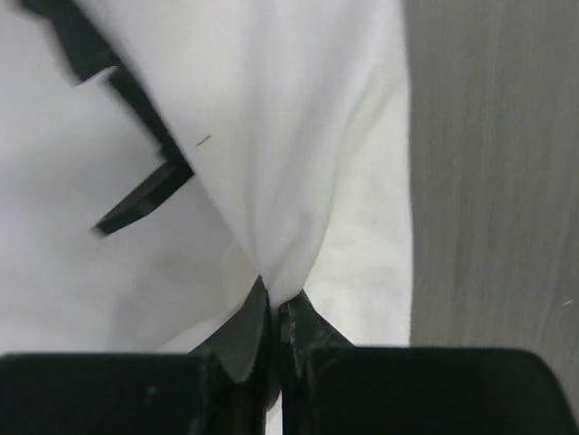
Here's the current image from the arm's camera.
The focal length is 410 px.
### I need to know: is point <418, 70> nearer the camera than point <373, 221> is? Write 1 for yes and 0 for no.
1

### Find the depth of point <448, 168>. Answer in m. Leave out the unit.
0.170

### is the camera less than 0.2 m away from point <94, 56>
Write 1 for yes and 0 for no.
1

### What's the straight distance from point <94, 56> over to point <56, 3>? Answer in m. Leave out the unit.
0.018

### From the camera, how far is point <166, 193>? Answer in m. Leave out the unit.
0.163

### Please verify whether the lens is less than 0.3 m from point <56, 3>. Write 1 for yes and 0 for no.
1

